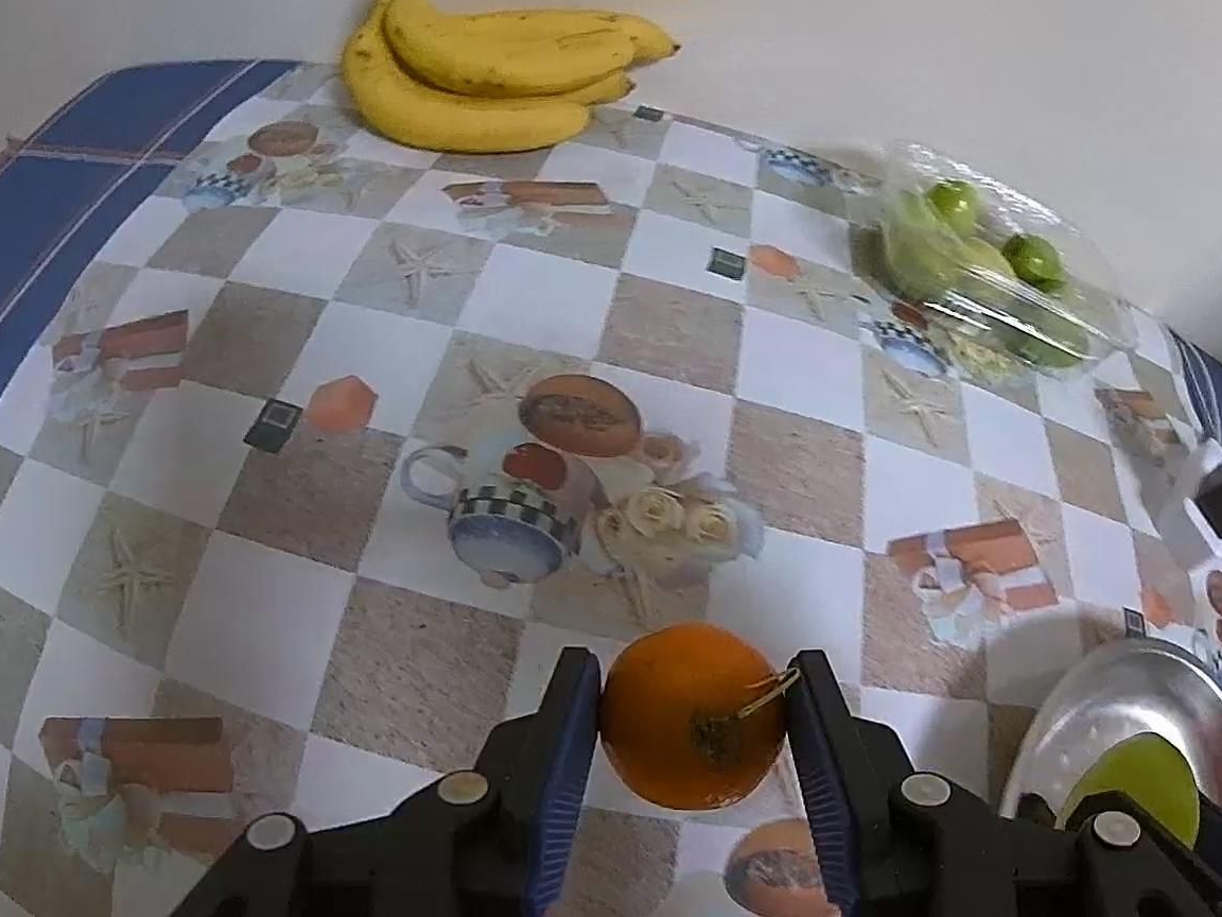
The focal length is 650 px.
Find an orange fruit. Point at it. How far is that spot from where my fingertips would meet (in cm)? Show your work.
Where the fingertips would meet: pixel (684, 663), depth ≈ 13.1 cm
Orange fruit: pixel (676, 740), depth ≈ 10.9 cm
Forward = object depth - fingertip depth = 10.9 - 13.1 = -2.2 cm
Right of the fingertips ≈ -0.1 cm
Down from the fingertips ≈ 0.8 cm
Distance = sqrt(forward^2 + right^2 + down^2) = sqrt((-2.2)^2 + (-0.1)^2 + 0.8^2) = 2.3 cm
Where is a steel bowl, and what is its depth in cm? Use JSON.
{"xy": [1130, 687], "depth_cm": 26.5}
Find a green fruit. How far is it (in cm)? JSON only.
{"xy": [953, 199], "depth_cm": 38.9}
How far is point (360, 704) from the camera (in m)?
0.20
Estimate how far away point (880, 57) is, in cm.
37.0
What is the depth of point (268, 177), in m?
0.30
